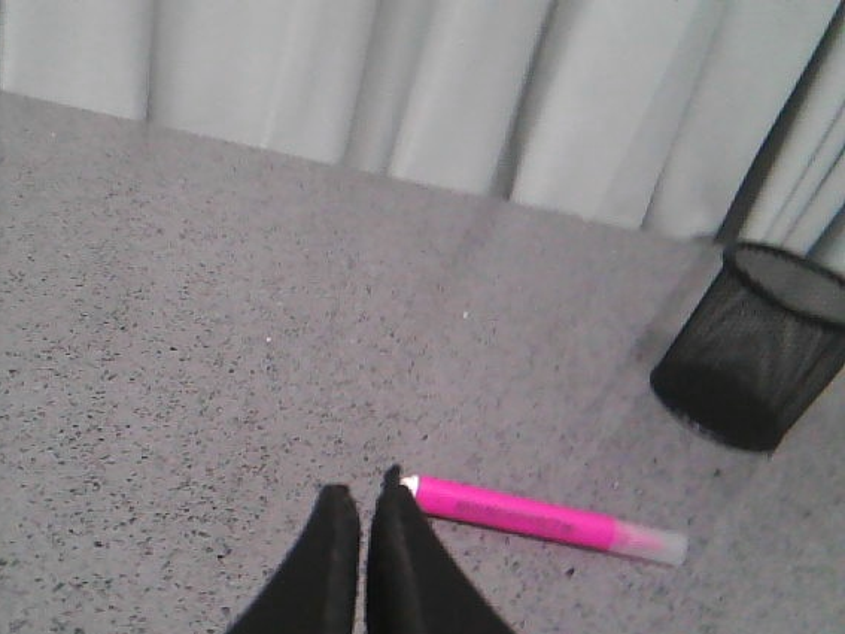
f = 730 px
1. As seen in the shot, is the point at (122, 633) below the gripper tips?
yes
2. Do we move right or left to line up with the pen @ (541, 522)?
right
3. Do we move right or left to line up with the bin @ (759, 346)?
right
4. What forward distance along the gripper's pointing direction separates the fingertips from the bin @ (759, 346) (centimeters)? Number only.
26.8
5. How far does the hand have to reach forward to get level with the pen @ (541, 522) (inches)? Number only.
7.0
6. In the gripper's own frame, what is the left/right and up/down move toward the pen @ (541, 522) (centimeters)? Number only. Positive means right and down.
(7.9, 12.3)
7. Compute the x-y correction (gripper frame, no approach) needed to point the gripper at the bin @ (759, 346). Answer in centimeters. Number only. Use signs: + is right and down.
(21.3, 7.6)
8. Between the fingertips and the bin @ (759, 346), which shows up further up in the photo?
the bin @ (759, 346)
